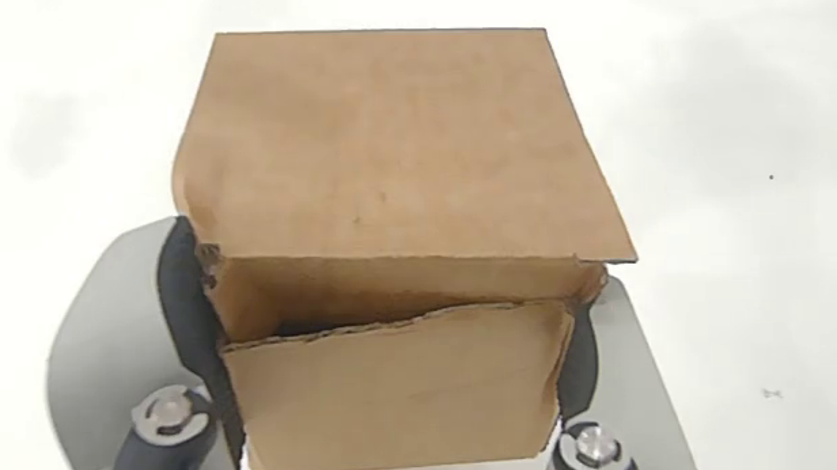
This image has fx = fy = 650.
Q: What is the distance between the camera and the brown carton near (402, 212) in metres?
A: 0.111 m.
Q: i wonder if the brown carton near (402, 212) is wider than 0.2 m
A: Nope.
